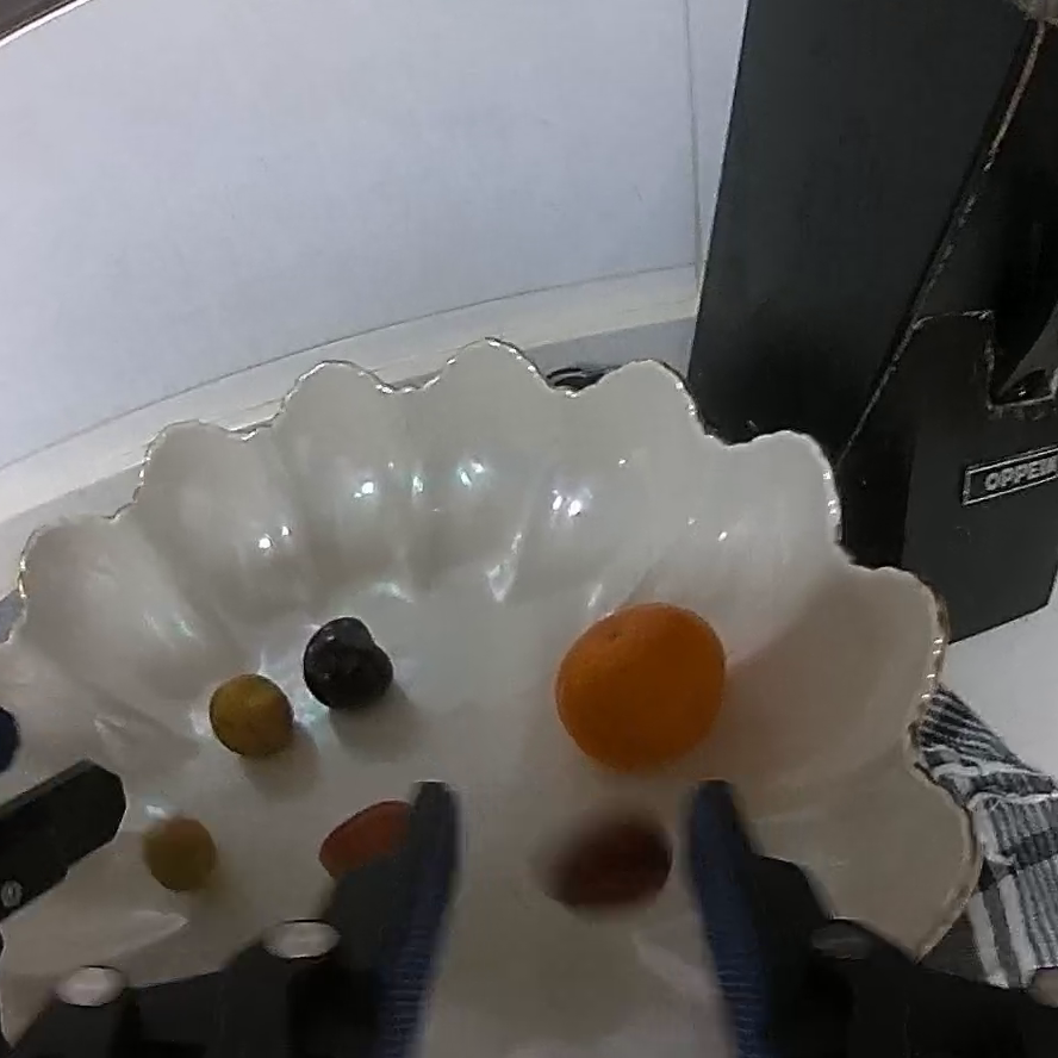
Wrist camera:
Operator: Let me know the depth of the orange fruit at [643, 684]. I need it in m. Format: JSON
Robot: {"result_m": 0.184}
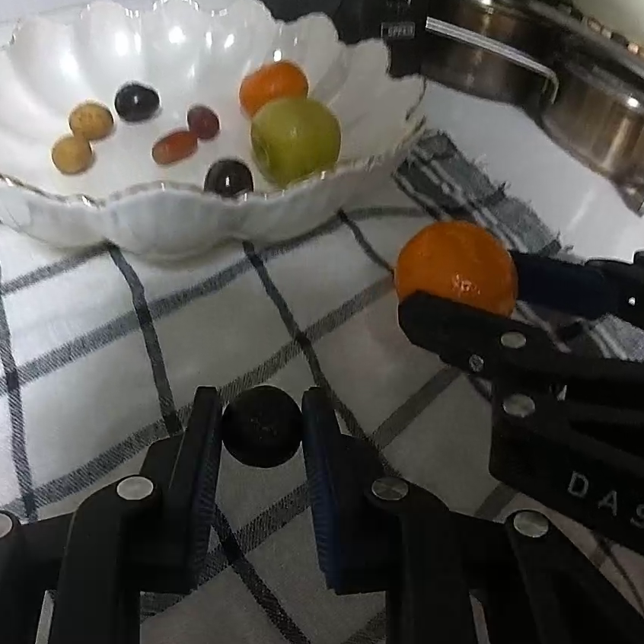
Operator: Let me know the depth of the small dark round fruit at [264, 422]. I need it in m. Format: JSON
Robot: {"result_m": 0.117}
